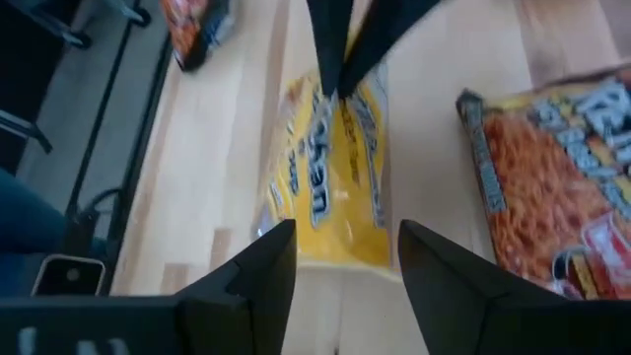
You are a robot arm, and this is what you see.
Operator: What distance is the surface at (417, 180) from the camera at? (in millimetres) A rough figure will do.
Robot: Approximately 199 mm
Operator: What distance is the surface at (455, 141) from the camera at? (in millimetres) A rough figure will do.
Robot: Approximately 199 mm
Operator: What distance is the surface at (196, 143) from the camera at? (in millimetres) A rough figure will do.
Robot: Approximately 285 mm
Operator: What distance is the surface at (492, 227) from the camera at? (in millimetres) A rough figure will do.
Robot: Approximately 160 mm
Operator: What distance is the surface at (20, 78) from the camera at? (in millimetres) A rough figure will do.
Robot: Approximately 1888 mm
